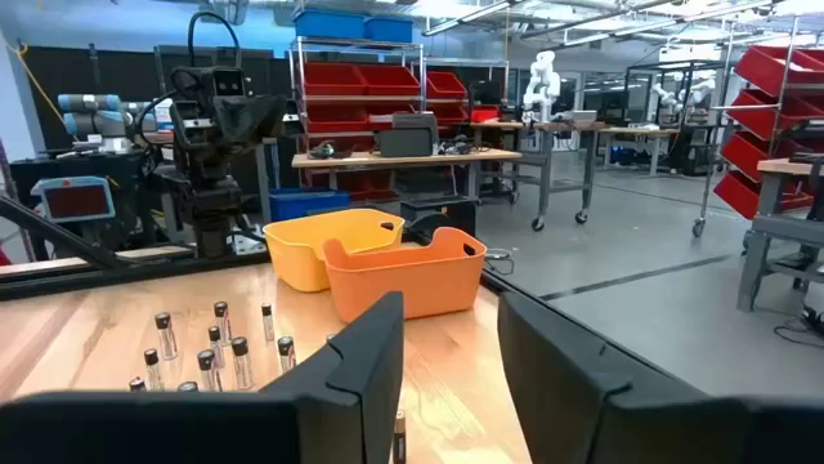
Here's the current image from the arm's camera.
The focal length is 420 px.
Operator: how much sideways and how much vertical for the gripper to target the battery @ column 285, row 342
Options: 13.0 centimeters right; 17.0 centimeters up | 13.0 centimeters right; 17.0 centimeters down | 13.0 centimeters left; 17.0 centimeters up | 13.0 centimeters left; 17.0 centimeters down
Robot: 13.0 centimeters left; 17.0 centimeters down
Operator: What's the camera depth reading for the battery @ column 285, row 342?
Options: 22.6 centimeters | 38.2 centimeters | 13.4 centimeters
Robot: 38.2 centimeters
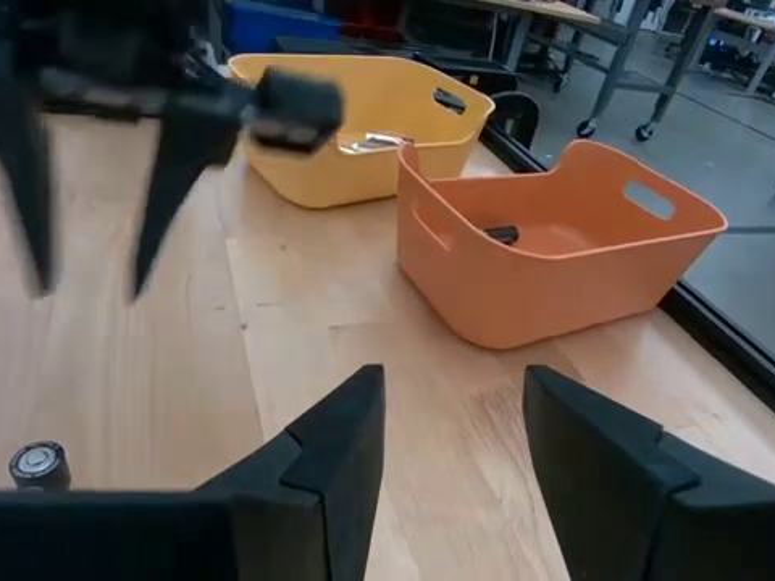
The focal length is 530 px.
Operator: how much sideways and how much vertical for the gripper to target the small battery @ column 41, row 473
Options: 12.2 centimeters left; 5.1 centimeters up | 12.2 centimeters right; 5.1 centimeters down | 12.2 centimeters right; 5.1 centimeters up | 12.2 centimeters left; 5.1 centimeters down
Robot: 12.2 centimeters left; 5.1 centimeters down
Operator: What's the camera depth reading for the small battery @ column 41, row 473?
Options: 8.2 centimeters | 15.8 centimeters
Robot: 15.8 centimeters
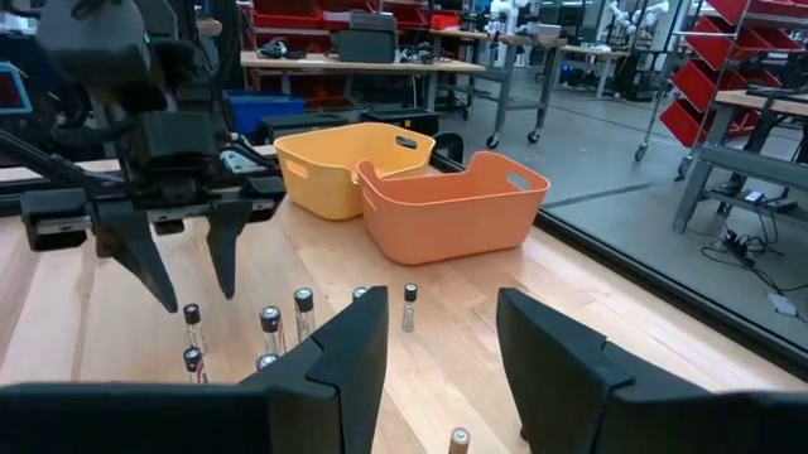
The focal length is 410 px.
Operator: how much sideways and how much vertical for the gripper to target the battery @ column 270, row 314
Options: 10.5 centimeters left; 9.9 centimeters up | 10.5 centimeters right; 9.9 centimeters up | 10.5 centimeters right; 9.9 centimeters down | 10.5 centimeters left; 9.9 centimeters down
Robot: 10.5 centimeters left; 9.9 centimeters down
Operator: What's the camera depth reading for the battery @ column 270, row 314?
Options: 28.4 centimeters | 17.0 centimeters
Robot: 28.4 centimeters
